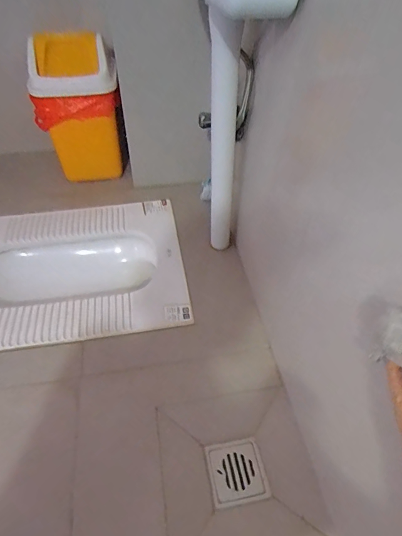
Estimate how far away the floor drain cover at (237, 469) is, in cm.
60.6
